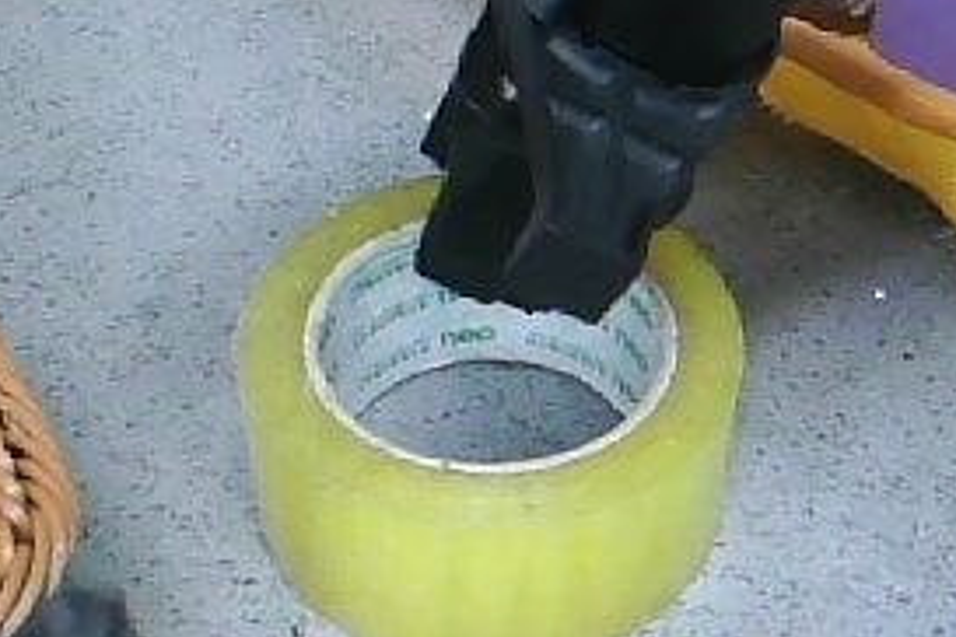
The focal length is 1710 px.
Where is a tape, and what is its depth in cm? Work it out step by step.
Position in the image: (537, 558)
Edge pixels: (242, 383), (723, 479)
Size in the image = √((723 − 242)² + (479 − 383)²) = 490 px
Physical size ≈ 10.5 cm
Distance from the camera = focal length × physical size / size in the image = 1710 × 10.5 / 490 = 36.6 cm
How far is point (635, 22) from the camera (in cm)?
32.0
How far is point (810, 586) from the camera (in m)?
0.392
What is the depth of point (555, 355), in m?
0.432
